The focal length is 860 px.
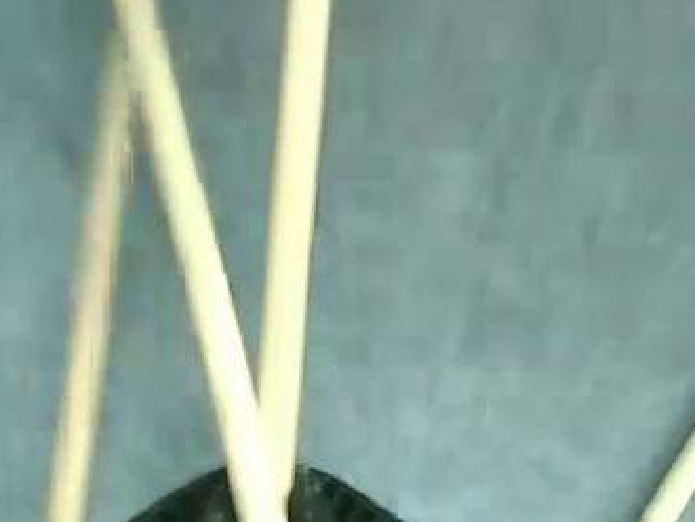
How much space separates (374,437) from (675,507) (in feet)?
0.207

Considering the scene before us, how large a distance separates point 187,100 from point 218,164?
0.56 inches

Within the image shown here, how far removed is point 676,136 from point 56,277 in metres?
0.129

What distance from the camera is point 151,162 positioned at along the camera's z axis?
0.174m

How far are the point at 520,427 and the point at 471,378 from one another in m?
0.014

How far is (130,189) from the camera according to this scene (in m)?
0.173

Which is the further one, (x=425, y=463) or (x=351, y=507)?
(x=425, y=463)

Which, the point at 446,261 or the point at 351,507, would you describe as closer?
the point at 351,507

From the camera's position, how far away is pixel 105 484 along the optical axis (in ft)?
0.553

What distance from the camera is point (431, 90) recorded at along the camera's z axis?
0.178 meters

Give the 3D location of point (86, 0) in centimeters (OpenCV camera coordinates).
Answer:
(-5.1, -5.1, 17.4)

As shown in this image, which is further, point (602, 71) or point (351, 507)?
point (602, 71)

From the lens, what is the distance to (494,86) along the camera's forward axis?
0.586 ft

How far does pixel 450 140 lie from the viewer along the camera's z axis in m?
0.178

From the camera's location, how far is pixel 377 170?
0.177m

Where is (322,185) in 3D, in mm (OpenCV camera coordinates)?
(-5, -15, 176)

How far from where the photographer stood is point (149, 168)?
0.571ft

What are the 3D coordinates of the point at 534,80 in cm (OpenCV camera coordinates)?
(3.8, -3.6, 17.9)

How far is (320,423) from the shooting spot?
6.78 inches
